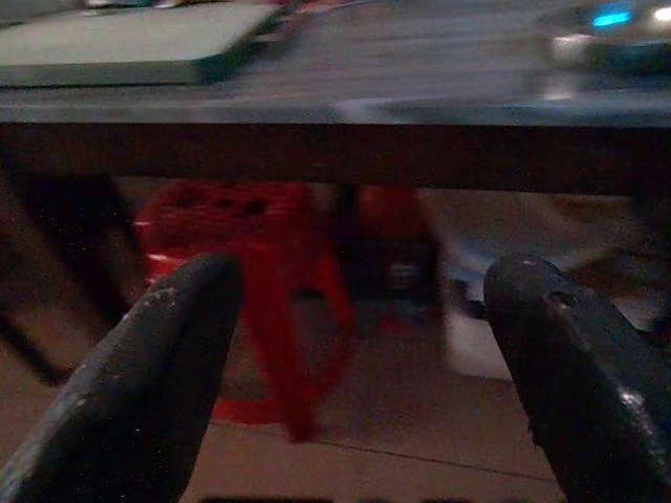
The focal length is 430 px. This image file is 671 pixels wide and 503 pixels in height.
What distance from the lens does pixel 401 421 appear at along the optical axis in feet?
2.79

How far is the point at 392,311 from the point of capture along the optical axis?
1.01 m

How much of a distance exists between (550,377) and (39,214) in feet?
1.90

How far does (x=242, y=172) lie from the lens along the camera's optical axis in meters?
0.38

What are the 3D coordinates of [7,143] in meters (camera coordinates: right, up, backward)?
(-0.321, 0.107, -0.408)

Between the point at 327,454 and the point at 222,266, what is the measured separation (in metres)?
0.82

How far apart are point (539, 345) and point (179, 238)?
60.5 cm

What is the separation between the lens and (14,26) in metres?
0.57

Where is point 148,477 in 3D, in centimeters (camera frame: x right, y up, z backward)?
(-2.8, -3.2, -6.1)

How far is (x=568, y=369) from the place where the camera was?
6.7 centimetres

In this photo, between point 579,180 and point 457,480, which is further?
point 457,480

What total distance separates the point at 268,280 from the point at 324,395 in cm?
33.9

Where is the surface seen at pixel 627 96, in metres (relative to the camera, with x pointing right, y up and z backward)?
(0.204, 0.111, -0.300)

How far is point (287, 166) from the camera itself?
0.37m

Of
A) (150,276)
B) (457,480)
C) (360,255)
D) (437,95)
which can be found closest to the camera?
(437,95)

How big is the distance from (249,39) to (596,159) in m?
0.34

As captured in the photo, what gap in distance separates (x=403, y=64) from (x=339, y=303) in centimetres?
53.9

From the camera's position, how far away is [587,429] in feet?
0.21

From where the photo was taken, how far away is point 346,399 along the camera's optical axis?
0.89 metres

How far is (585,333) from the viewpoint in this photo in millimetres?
66

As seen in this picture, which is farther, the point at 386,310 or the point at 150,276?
the point at 386,310

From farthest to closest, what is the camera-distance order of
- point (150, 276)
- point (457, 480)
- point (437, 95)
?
1. point (457, 480)
2. point (150, 276)
3. point (437, 95)
